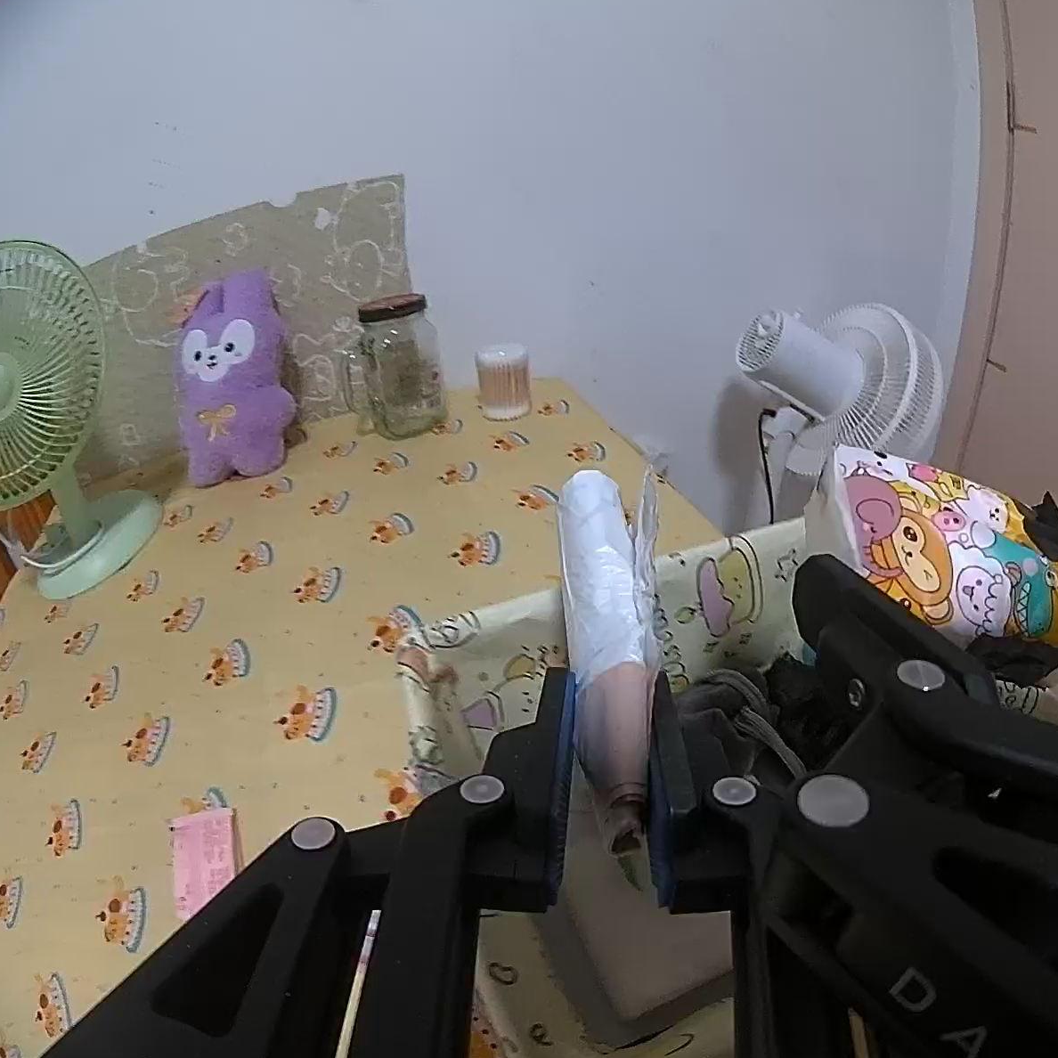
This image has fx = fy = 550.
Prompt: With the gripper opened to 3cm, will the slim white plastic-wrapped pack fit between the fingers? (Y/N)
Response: Y

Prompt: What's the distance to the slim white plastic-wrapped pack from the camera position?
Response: approximately 11.2cm

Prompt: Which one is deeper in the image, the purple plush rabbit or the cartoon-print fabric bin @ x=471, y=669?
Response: the purple plush rabbit

